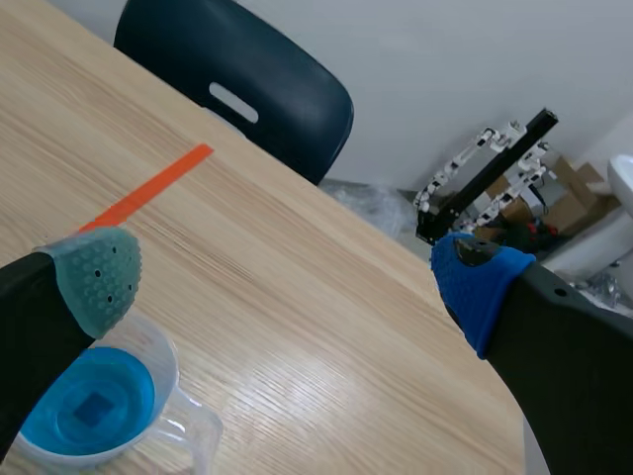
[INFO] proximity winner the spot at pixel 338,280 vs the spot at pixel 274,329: The spot at pixel 274,329
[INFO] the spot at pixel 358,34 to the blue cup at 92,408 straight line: 1.212 meters
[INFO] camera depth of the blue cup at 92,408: 0.277 meters
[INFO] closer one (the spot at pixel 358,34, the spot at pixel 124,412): The spot at pixel 124,412
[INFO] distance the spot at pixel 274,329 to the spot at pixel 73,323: 0.322 meters
